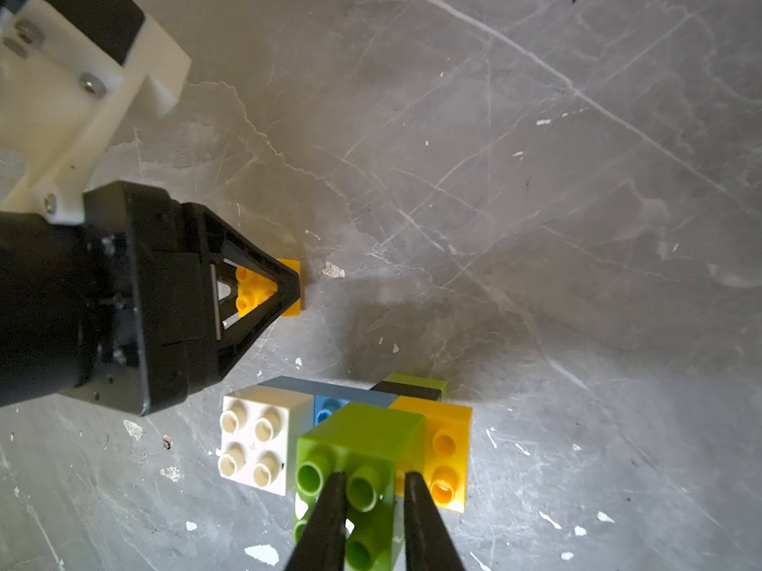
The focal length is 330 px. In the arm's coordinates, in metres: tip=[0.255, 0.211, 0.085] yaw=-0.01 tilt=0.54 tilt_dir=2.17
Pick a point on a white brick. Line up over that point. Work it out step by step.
White brick: pixel (261, 444)
Going straight down, the gripper lands at: (374, 488)
Offset right in the image ≈ -0.049 m
Offset up in the image ≈ 0.000 m
Image right, in the arm's axes = (cos(yaw), sin(yaw)) = (cos(-0.01), sin(-0.01)) = (1.000, -0.010)
Image up, in the arm's axes = (-sin(yaw), cos(yaw)) = (0.010, 1.000)
Move = offset right * image right + offset up * image up = -0.049 * (1.000, -0.010) + 0.000 * (0.010, 1.000) = (-0.049, 0.000) m
New position = tip + move = (0.255, 0.211) + (-0.049, 0.000) = (0.206, 0.211) m
Distance to move = sqrt((-0.049)^2 + 0.000^2) = 0.049 m
Lined up before moving (within 0.02 m)? 0.049 >= 0.02, so no
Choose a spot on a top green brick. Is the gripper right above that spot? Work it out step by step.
Top green brick: pixel (362, 439)
Going straight down, the gripper lands at: (374, 488)
Offset right in the image ≈ -0.002 m
Offset up in the image ≈ 0.015 m
Image right, in the arm's axes = (cos(yaw), sin(yaw)) = (cos(-0.01), sin(-0.01)) = (1.000, -0.010)
Image up, in the arm's axes = (-sin(yaw), cos(yaw)) = (0.010, 1.000)
Move = offset right * image right + offset up * image up = -0.002 * (1.000, -0.010) + 0.015 * (0.010, 1.000) = (-0.002, 0.015) m
New position = tip + move = (0.255, 0.211) + (-0.002, 0.015) = (0.253, 0.226) m
Distance to move = sqrt((-0.002)^2 + 0.015^2) = 0.015 m
Lined up (within 0.02 m)? 0.015 < 0.02, so yes
